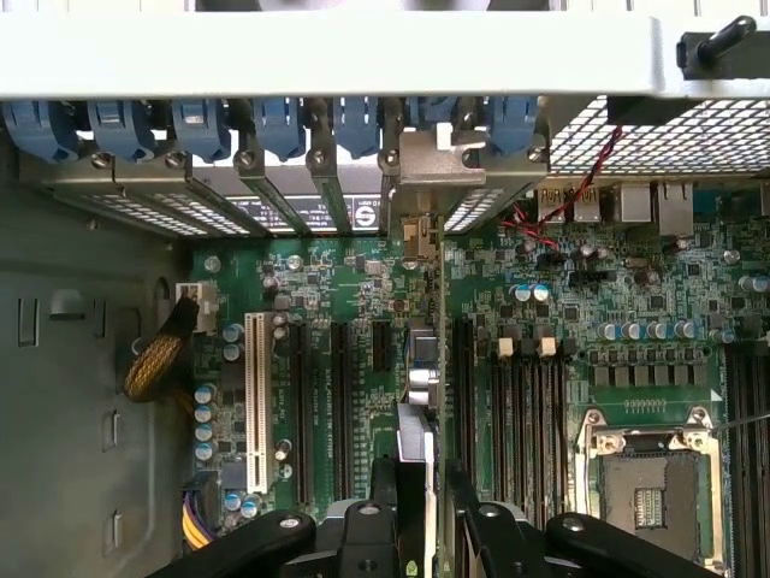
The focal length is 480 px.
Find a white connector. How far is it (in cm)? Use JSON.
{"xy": [255, 403], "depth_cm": 22.9}
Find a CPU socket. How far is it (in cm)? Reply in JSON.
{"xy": [644, 476], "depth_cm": 24.0}
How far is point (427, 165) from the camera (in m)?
0.133
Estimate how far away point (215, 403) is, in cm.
23.6
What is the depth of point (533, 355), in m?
0.229
